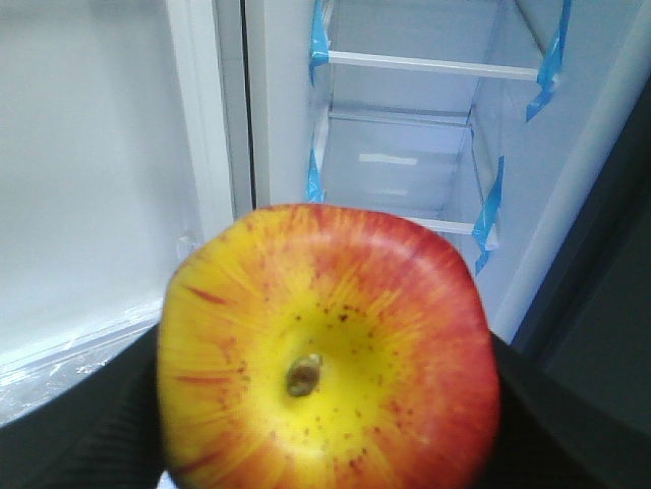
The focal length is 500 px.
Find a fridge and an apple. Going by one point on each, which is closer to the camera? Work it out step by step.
Fridge: pixel (407, 173), depth ≈ 104.8 cm
Apple: pixel (326, 357), depth ≈ 8.4 cm
Comparison: 8.4 < 104.8
Answer: apple
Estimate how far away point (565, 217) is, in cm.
55.8
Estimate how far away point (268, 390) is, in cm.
7.7
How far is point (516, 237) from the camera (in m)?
0.65
